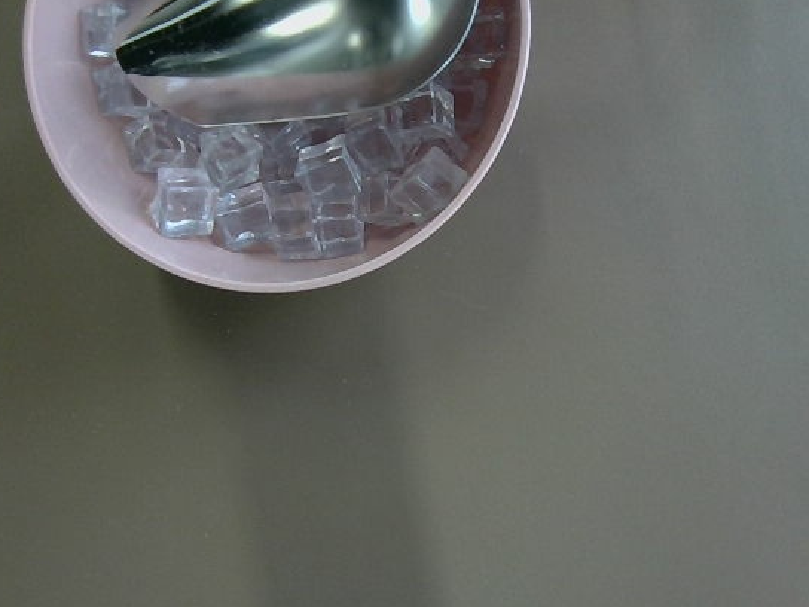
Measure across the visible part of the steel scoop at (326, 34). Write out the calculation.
Physical size ~ 14.8 cm
Opposite edges: (119, 34), (466, 34)
Size in the image = 466 - 119 = 347 px
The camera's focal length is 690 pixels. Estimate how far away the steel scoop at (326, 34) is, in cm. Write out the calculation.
Depth = focal length * physical size / size in the image = 690 * 14.8 / 347 = 29.4 cm
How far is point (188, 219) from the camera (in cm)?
30.7
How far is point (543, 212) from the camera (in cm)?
35.8
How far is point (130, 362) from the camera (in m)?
0.371
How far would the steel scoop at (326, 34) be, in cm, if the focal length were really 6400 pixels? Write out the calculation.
Depth = focal length * physical size / size in the image = 6400 * 14.8 / 347 = 273.0 cm
